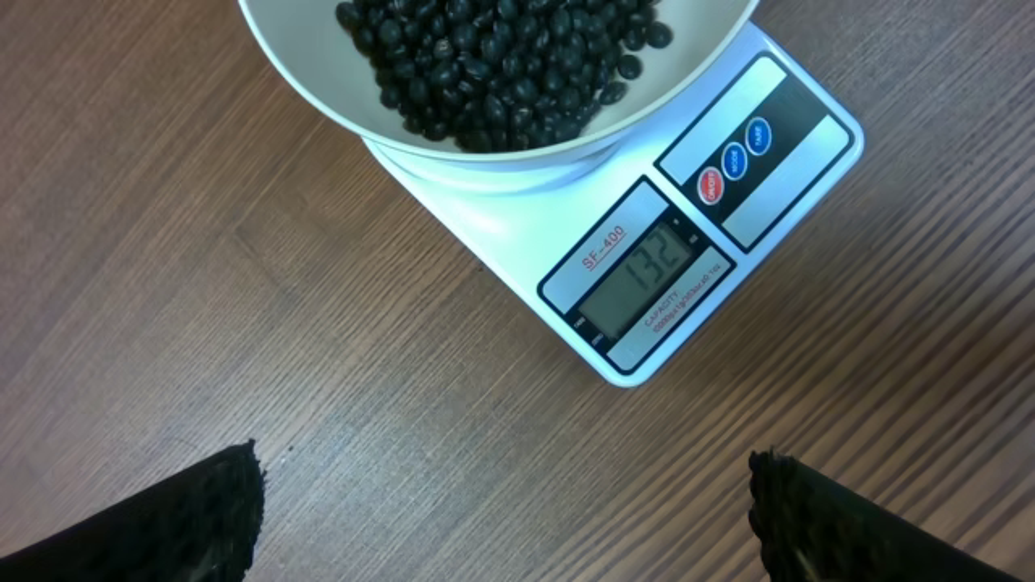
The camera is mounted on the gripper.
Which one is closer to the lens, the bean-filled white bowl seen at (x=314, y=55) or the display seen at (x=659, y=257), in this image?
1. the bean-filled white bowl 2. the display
1
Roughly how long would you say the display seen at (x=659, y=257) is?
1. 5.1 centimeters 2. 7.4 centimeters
1
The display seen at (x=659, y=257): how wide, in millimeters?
21 millimeters
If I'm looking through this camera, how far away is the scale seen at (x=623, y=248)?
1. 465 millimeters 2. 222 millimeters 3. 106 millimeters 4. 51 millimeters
2
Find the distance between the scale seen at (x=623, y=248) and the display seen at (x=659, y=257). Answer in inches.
0.6 inches
